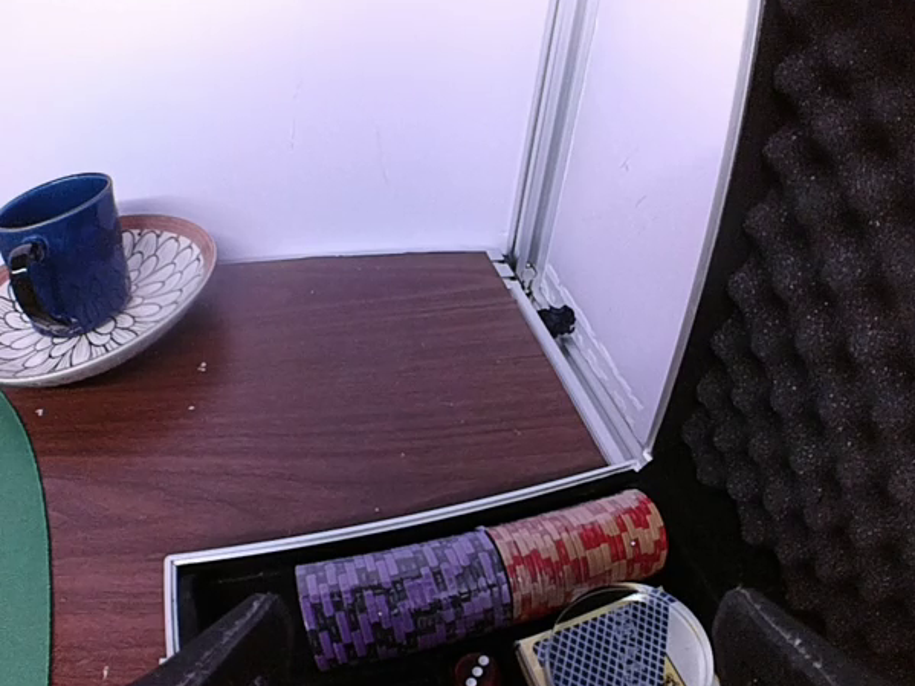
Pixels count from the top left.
After giving the photo a quarter turn to the right, is the gripper above or below the blue mug seen at x=64, y=251?
Answer: below
Tap the blue mug seen at x=64, y=251 on its right side, camera view. Does the blue mug seen at x=64, y=251 end up closer or farther, relative to the blue-patterned deck seen at x=611, y=663?
Answer: farther
If a portrait-mode effect kept the foreground crisp and blurred the background, which of the blue-patterned deck seen at x=611, y=663 or the blue mug seen at x=64, y=251 would end up blurrier?
Answer: the blue mug
